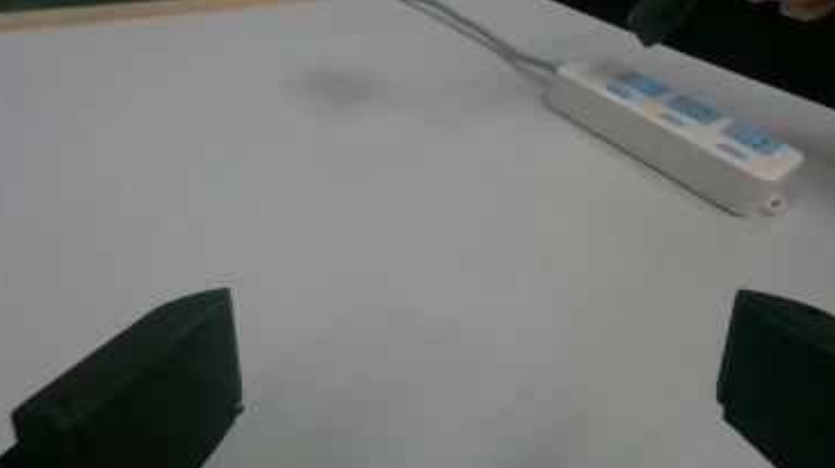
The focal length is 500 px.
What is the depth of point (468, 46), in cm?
43.8
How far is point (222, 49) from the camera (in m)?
0.357
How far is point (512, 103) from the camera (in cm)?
37.1
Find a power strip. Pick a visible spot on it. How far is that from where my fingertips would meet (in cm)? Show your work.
Where the fingertips would meet: pixel (475, 304), depth: about 11.4 cm
Power strip: pixel (726, 160), depth: about 29.7 cm
Forward = object depth - fingertip depth = 29.7 - 11.4 = 18.3 cm
Right of the fingertips: about 16.7 cm
Down from the fingertips: about -7.4 cm
Distance = sqrt(forward^2 + right^2 + down^2) = sqrt(18.3^2 + 16.7^2 + (-7.4)^2) = 25.9 cm
